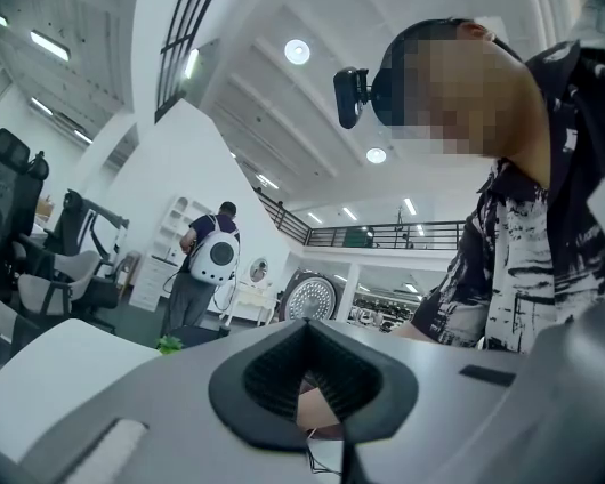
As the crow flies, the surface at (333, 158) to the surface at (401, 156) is 2.6 m.
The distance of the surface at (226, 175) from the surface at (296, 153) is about 4.2 m.
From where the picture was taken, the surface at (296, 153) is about 6.6 m away.
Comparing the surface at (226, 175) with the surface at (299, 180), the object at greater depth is the surface at (299, 180).
